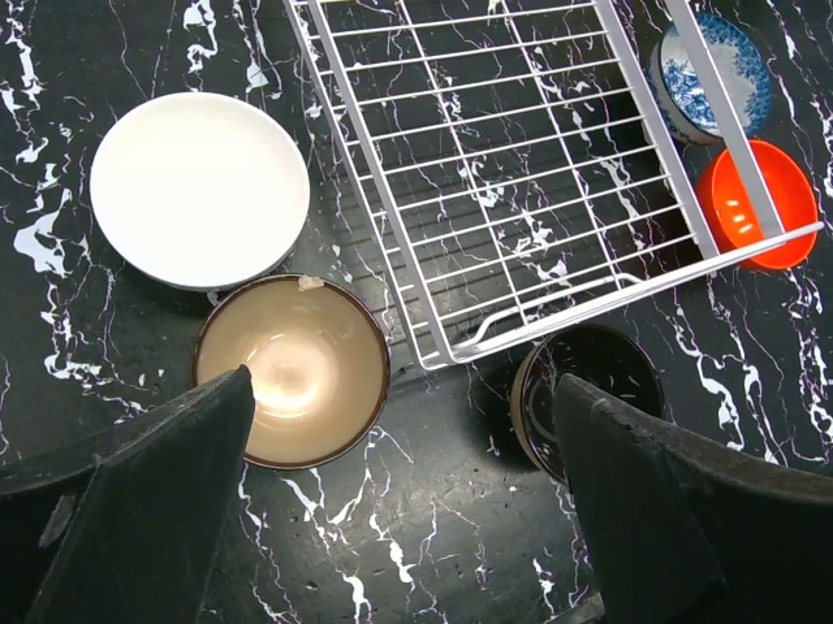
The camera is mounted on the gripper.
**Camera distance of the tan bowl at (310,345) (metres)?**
0.336 metres

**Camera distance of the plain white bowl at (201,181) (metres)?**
0.289 metres

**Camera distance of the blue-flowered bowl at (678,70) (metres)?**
0.473 metres

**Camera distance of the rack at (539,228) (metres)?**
0.420 metres

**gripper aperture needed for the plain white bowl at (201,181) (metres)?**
0.116 metres

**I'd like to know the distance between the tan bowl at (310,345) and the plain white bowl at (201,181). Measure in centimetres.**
12.0 centimetres

